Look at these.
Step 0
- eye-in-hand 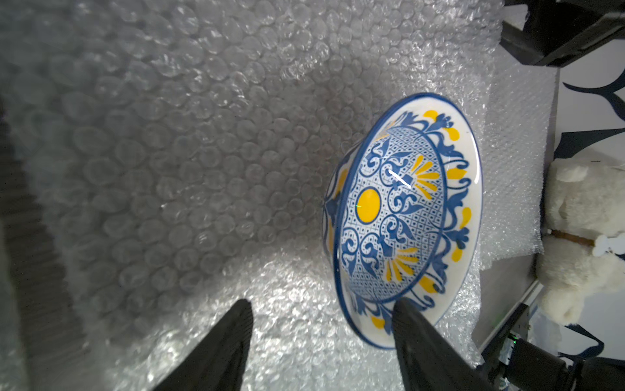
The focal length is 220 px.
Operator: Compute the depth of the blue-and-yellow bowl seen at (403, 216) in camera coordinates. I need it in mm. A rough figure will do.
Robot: 156 mm
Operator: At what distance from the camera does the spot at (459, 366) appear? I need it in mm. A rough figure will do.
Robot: 61 mm
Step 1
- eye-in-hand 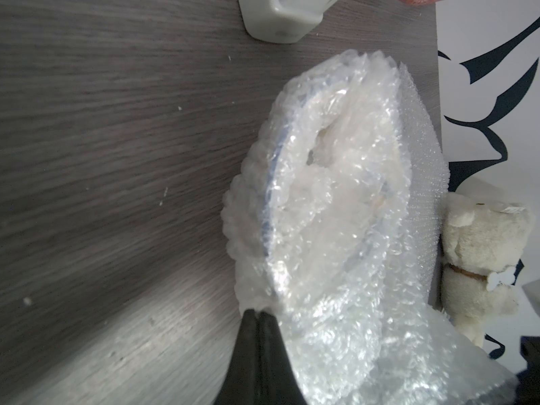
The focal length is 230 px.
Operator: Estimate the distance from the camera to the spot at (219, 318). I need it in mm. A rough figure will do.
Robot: 130 mm
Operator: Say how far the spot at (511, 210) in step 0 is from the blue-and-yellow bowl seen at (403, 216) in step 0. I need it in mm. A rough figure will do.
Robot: 285 mm
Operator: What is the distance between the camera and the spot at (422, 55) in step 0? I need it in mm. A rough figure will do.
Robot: 173 mm
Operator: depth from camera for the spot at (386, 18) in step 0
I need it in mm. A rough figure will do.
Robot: 150 mm
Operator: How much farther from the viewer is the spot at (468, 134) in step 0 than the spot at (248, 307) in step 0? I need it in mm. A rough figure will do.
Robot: 40 mm
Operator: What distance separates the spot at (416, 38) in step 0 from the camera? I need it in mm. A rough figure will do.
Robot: 167 mm
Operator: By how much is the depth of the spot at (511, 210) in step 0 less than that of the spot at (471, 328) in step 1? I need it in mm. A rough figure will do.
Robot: 123 mm
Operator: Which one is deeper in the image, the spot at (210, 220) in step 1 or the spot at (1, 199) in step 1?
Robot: the spot at (210, 220) in step 1
